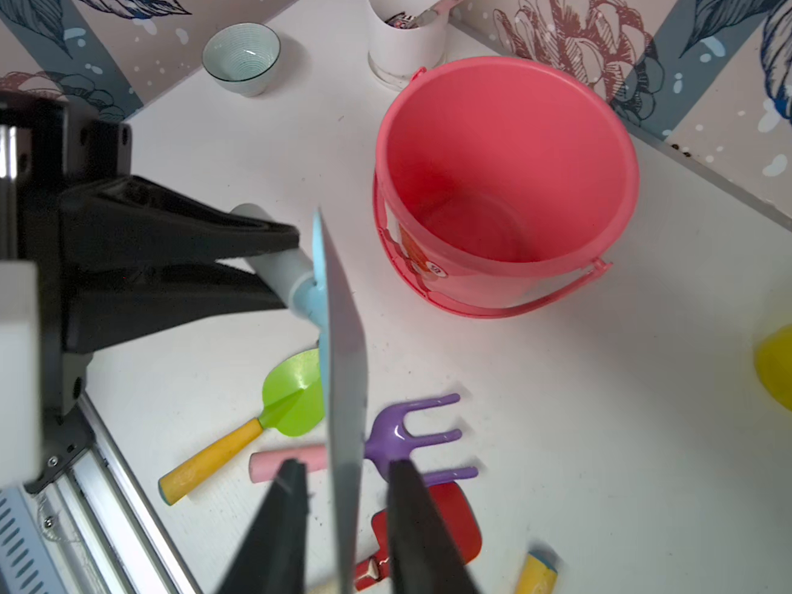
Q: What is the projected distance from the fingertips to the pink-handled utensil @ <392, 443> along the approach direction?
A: Approx. 0.223m.
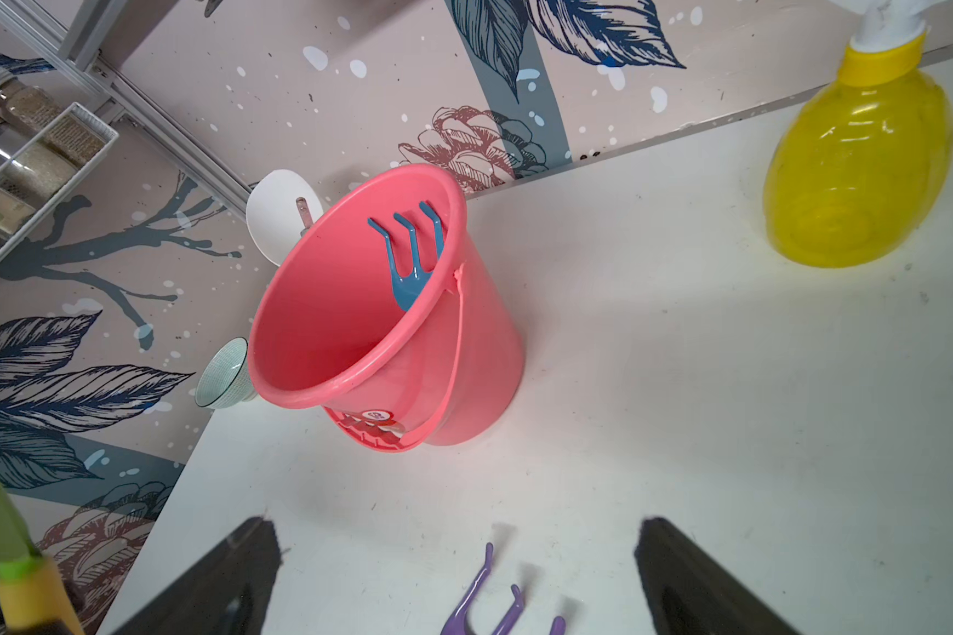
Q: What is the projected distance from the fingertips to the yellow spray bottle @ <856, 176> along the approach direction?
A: Approx. 0.180m.
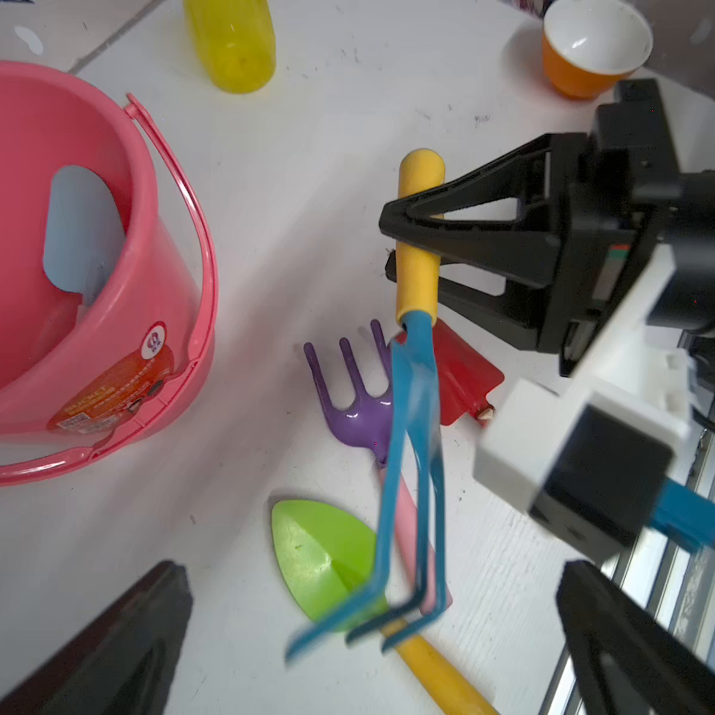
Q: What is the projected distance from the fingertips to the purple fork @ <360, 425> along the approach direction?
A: Approx. 0.215m.
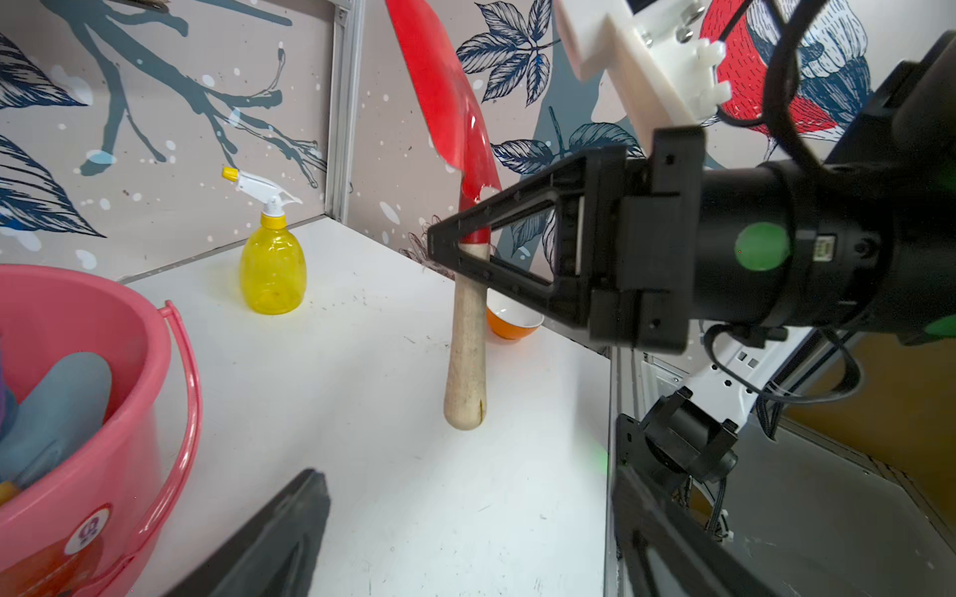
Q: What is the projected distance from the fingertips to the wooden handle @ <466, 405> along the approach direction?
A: Approx. 0.056m.
